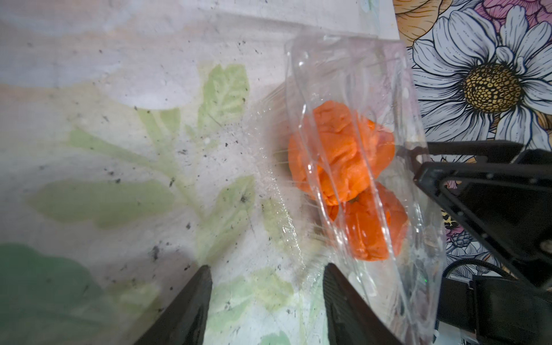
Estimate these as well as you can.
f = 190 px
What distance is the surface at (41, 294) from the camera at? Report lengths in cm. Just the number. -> 6.4
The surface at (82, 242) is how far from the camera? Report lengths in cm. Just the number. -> 7.1
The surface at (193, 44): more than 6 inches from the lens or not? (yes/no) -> no
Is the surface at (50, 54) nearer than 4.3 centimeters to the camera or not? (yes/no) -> no
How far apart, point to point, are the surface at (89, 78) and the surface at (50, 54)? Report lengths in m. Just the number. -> 0.012
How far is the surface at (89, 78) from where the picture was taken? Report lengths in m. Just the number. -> 0.076
